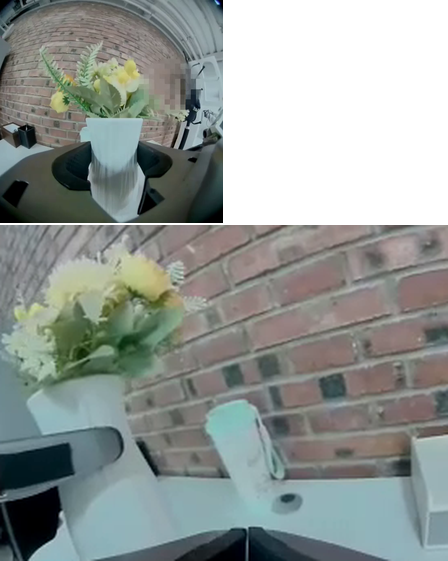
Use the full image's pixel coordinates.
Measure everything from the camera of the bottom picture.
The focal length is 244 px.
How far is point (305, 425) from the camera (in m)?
0.442
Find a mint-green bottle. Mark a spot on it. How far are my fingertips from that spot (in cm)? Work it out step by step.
Where the fingertips would meet: at (225, 527), depth ≈ 10.7 cm
Mint-green bottle: at (240, 446), depth ≈ 40.1 cm
Forward = object depth - fingertip depth = 40.1 - 10.7 = 29.4 cm
Right of the fingertips ≈ 0.7 cm
Down from the fingertips ≈ 0.3 cm
Total distance = sqrt(forward^2 + right^2 + down^2) = sqrt(29.4^2 + 0.7^2 + 0.3^2) = 29.4 cm
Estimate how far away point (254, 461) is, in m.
0.412
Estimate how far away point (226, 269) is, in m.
0.386
